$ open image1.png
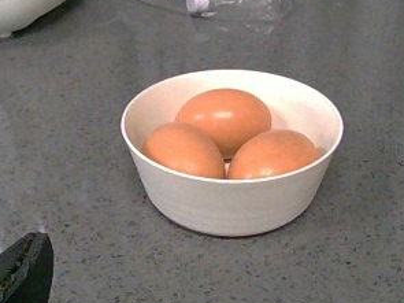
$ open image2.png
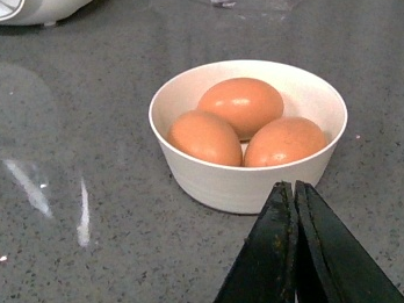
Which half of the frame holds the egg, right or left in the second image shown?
right
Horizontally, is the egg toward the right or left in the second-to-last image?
right
